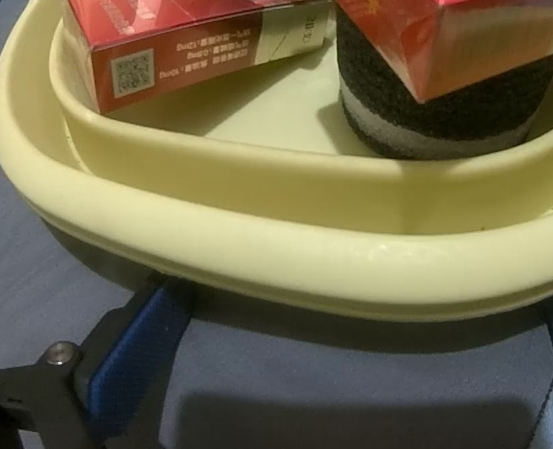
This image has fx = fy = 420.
Say whether the surface at (422, 357) is located less than 14 cm from the camera that shot this. Return JSON.
Answer:
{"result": true}
What's the camera's distance to the surface at (33, 148) (cm)? Return JSON.
Answer:
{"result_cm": 10.2}
Find the distance between the surface at (444, 281) and the camera. Use cm. Return JSON.
Answer:
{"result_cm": 7.0}
